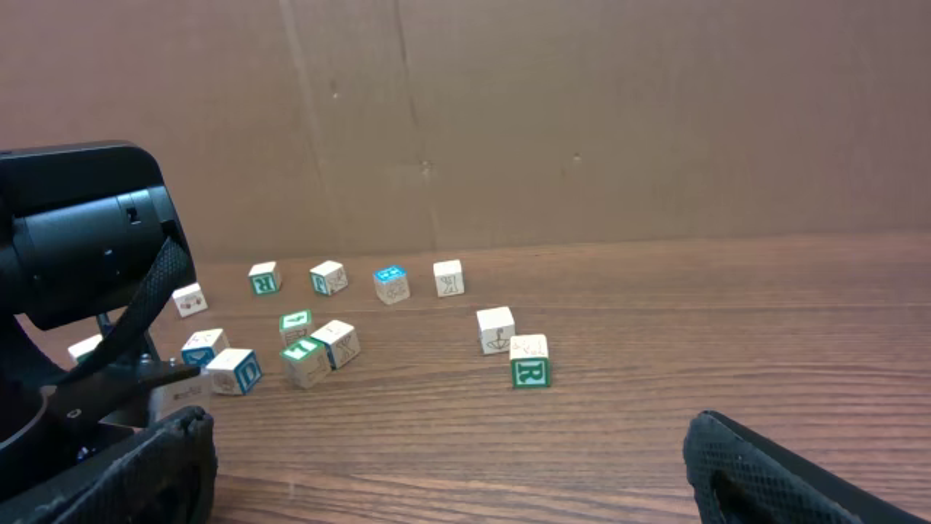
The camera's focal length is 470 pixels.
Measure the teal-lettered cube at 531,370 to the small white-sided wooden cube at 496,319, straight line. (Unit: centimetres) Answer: about 6.5 cm
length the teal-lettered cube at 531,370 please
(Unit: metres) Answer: about 0.042 m
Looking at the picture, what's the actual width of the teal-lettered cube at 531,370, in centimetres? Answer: about 3.0 cm
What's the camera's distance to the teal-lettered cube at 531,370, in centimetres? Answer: about 37.8 cm
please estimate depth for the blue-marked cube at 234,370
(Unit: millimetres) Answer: about 411 mm
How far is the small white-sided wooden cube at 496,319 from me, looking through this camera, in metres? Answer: about 0.427 m
